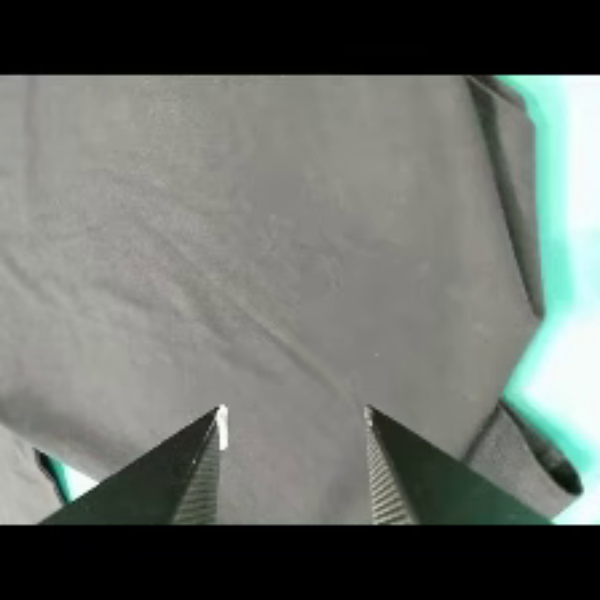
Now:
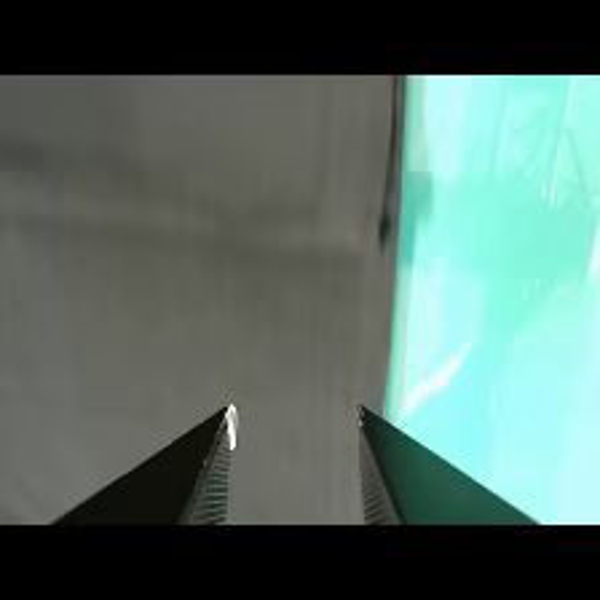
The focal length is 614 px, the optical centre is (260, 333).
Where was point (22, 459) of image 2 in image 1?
[197, 405]
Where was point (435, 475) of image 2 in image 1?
on the gripper
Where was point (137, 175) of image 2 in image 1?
[307, 99]
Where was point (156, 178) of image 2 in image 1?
[324, 98]
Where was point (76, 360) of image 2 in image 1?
[248, 295]
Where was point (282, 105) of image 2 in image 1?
out of view
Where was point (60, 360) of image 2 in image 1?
[234, 297]
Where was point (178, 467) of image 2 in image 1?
on the gripper
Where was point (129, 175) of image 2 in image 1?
[300, 101]
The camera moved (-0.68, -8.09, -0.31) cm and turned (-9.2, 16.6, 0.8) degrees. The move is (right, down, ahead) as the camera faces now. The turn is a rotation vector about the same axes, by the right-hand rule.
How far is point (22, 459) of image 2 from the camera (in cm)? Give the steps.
In image 1: (197, 405)
Lens distortion: small
With the camera's turn undone = (197, 405) rotated by (9.2, -16.6, -0.8) degrees = (7, 309)
Parallax in y = 309 − 459 = -150 px
Pixels from centre = 309 − 333 = -24 px
Depth = (focal length × move down − pixels from centre × move ahead) ÷ parallax = (614 × (-8.09) − (-24) × (-0.31)) ÷ (-150) = (-4967.26 − 7.44) ÷ (-150) = -4974.7 ÷ (-150) = 33.2 cm
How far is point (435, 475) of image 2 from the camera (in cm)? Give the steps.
In image 1: it moves with the camera, so can't triangulate
Depth by eye ≈ 12.2 cm
